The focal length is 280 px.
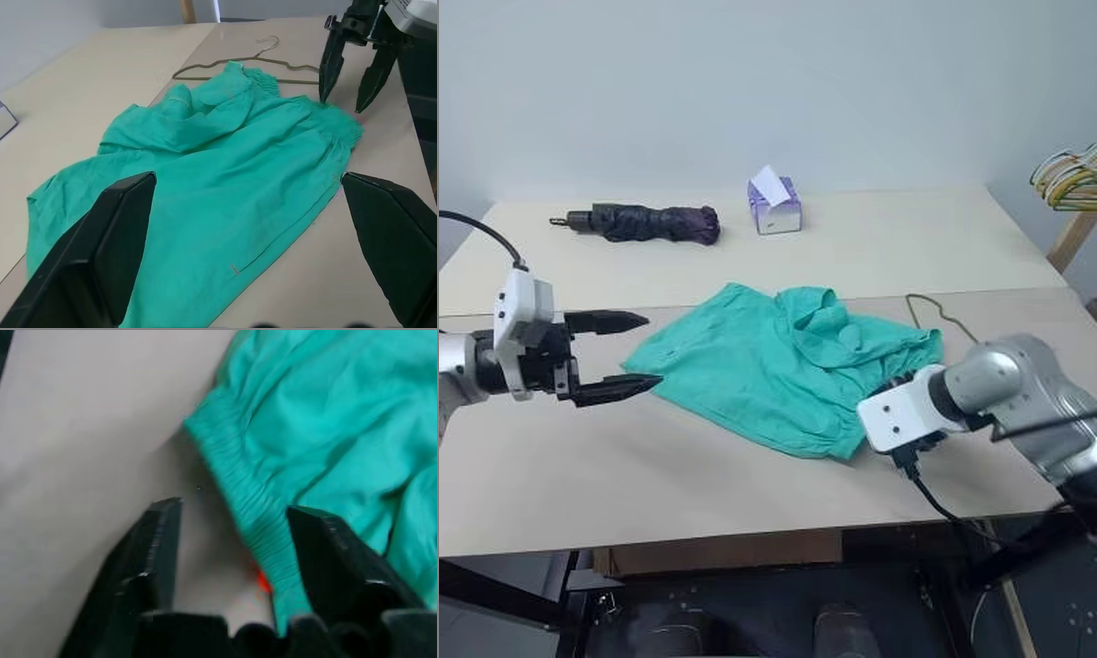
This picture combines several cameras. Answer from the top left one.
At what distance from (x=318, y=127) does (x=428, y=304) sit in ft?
0.911

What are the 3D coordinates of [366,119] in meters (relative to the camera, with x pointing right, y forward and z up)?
(0.183, 0.343, 0.055)

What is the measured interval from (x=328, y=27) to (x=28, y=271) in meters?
0.396

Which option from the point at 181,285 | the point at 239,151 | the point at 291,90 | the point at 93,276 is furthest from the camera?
the point at 291,90

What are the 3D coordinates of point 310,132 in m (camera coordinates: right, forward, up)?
(0.103, 0.313, 0.036)

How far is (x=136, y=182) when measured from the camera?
0.084m

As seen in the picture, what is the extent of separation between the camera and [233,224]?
0.826ft

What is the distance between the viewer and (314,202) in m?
0.255

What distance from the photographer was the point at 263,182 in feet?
0.908

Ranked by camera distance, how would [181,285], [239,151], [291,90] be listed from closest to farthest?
[181,285] → [239,151] → [291,90]

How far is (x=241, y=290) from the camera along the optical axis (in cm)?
21.5

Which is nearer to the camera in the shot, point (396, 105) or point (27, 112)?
point (396, 105)

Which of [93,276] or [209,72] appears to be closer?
[93,276]

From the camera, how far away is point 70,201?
0.304 m

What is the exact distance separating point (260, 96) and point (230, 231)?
0.207 metres

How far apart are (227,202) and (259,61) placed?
0.333m

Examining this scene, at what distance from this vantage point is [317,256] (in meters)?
0.230

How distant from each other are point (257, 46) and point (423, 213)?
54.8 cm

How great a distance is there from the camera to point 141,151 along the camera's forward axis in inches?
13.62

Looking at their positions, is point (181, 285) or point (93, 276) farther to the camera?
point (181, 285)

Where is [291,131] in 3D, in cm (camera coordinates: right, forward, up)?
(8.5, 32.5, 3.8)

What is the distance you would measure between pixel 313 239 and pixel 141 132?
0.230m

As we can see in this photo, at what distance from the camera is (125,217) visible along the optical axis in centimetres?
7.3
